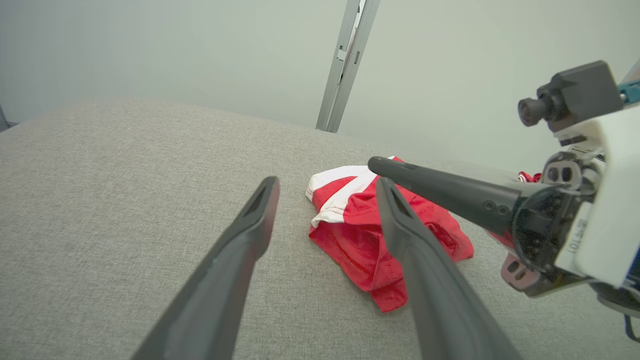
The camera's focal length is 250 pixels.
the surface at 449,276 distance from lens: 6.4 centimeters.
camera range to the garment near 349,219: 21.3 centimeters.
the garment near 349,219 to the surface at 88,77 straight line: 91.4 centimeters.
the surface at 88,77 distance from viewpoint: 69.1 centimeters.
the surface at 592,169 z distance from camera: 11.5 centimeters.
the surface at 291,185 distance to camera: 30.9 centimeters.
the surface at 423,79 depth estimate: 75.7 centimeters.
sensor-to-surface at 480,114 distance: 83.5 centimeters.
